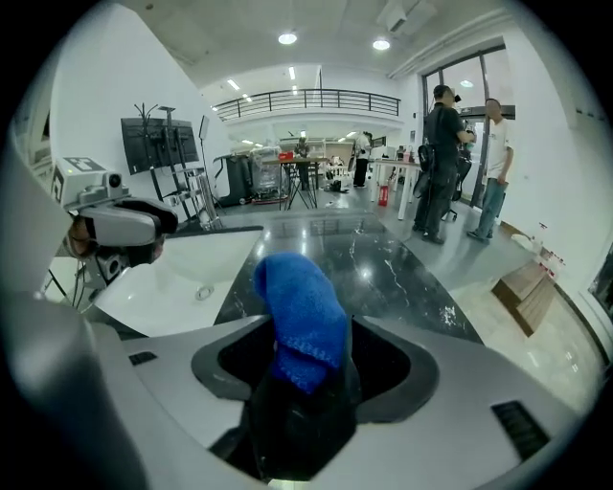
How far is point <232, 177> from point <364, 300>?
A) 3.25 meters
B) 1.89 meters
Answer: A)
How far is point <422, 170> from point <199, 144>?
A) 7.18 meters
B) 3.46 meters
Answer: B)
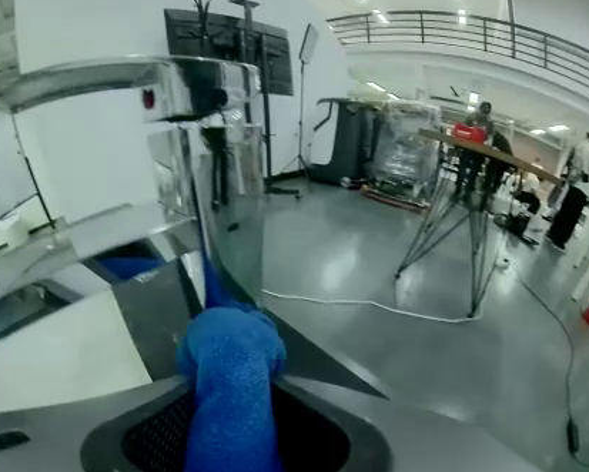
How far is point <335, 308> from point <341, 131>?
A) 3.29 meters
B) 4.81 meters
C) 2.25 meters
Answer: C)
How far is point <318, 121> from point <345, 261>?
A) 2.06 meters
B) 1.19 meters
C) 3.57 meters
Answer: A)
